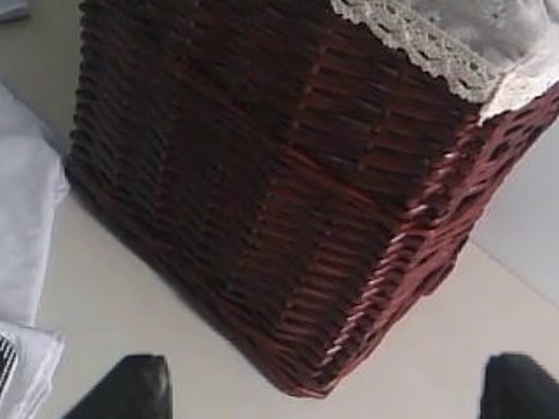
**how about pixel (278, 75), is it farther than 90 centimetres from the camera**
no

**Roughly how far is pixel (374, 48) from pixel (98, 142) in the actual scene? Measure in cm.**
28.6

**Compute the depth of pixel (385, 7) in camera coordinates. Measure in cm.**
39.5

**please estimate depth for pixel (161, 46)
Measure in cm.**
52.8

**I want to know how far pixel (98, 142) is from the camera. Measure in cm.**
63.8

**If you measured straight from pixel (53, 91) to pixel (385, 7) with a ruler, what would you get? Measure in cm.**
43.1

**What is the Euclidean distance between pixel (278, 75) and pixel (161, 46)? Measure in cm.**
9.5

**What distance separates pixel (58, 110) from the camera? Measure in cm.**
73.6

